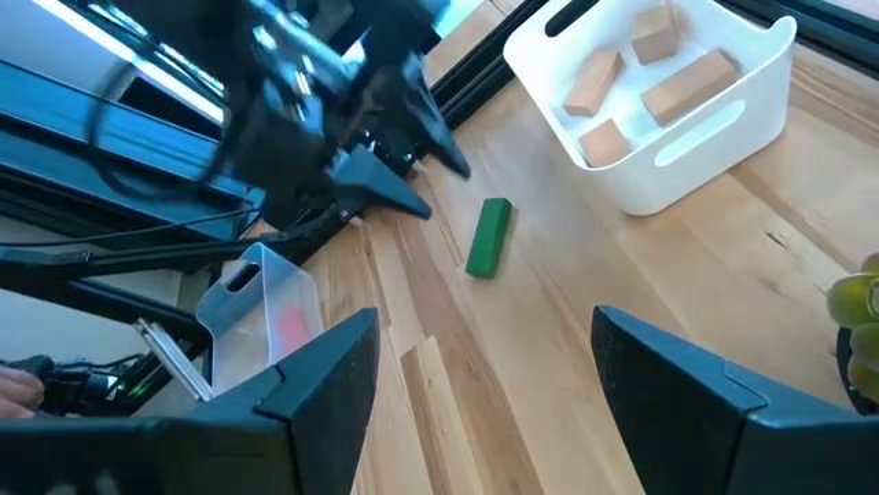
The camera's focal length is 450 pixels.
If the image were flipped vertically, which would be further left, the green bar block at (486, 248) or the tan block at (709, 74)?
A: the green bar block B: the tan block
A: the green bar block

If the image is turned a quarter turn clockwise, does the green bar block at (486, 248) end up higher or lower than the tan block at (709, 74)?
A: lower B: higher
B: higher

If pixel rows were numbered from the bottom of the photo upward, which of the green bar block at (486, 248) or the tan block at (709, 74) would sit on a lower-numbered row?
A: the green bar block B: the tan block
A: the green bar block

